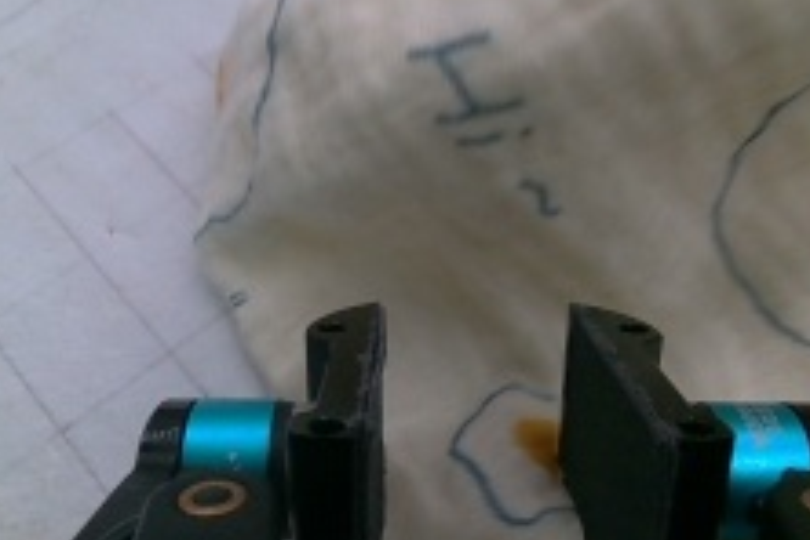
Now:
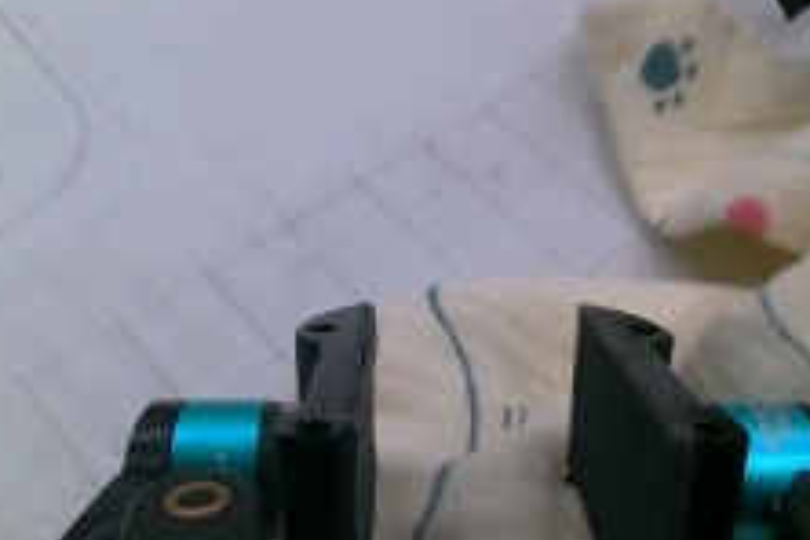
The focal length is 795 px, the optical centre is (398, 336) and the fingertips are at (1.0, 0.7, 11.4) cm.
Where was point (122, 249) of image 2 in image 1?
[110, 44]
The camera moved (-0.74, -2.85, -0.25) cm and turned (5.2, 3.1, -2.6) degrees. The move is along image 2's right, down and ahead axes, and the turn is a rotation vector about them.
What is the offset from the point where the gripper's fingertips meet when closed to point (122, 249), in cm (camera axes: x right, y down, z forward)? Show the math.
Same point in image 1: (110, 44)
Lens distortion: small
Corrected for the turn = (110, 44) rotated by (-5.2, -3.1, 2.6) degrees = (82, 105)
Disparity in y = 105 − 249 = -144 px
Pixels from centre = 105 − 336 = -231 px
Depth = (focal length × move down − pixels from centre × move ahead) / disparity = (795 × (-2.85) − (-231) × (-0.25)) / (-144) = (-2265.75 − 57.75) / (-144) = -2323.5 / (-144) = 16.1 cm
Right of the camera = (x − centre x) × depth / focal length = (122 − 398) × 16.1 / 795 = -5.6 cm
Down from the camera = (y − centre y) × depth / focal length = (249 − 336) × 16.1 / 795 = -1.8 cm
From the fingertips = (right, down, depth) − fingertips = (-5.6, -1.8, 16.1) − (1.0, 0.7, 11.4) = (-6.6, -2.5, 4.7) cm
Between the fingers? no
